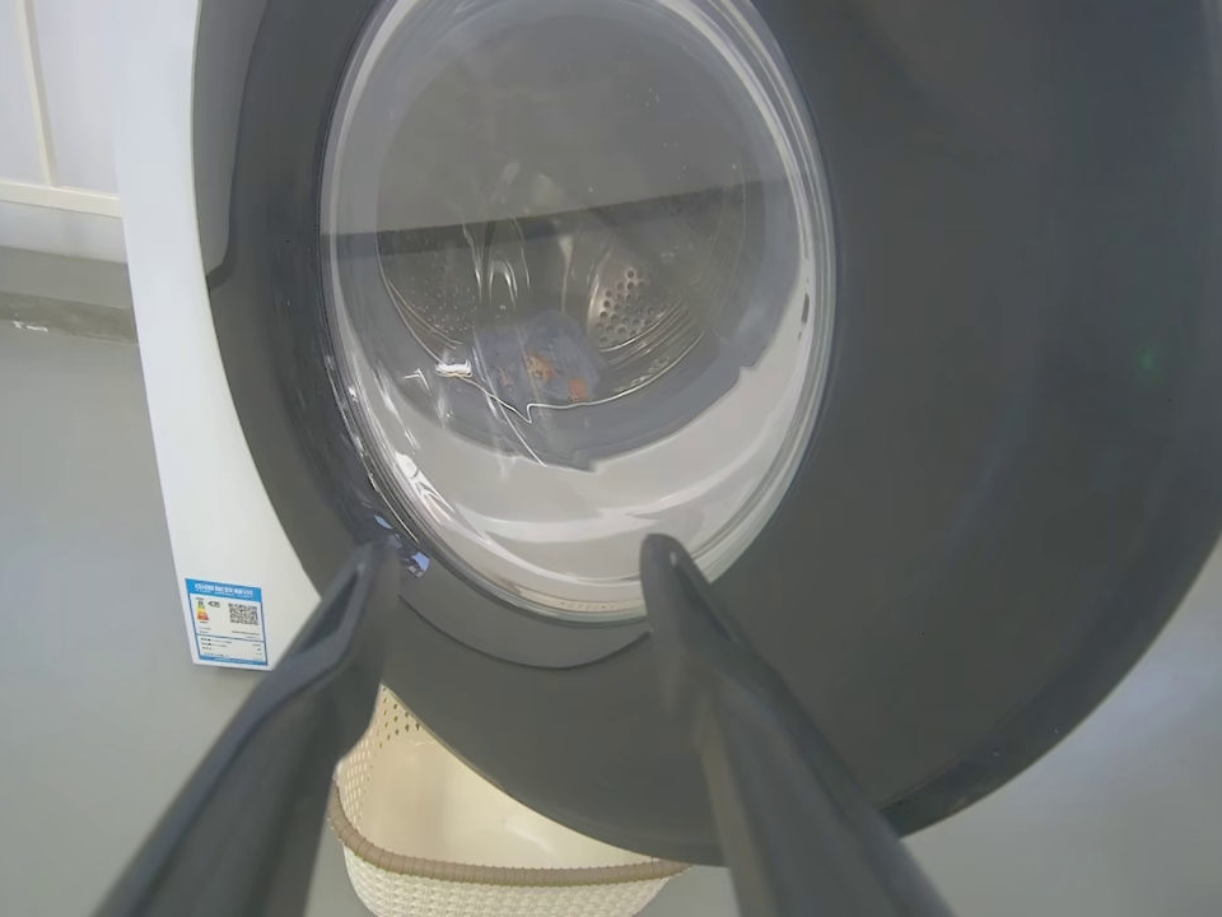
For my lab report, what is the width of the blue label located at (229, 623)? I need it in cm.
6.8 centimetres.
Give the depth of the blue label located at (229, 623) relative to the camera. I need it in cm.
55.5 centimetres.
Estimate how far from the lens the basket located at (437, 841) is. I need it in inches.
20.0 inches.
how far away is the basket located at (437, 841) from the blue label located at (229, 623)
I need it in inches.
10.2 inches.
